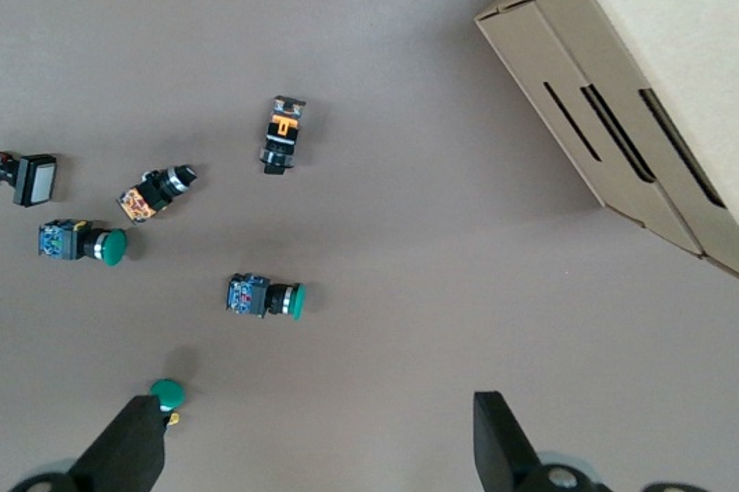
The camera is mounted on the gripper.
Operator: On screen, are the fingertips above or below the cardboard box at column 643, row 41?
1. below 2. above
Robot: 1
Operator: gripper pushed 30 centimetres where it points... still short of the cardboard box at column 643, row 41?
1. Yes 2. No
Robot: 2
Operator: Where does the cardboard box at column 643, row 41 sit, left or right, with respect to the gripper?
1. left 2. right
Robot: 2
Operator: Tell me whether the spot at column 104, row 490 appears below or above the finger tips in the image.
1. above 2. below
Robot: 2
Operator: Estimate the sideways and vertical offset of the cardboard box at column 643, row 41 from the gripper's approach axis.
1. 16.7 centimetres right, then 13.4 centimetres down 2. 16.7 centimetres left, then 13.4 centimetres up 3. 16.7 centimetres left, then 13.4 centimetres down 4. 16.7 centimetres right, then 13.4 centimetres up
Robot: 4
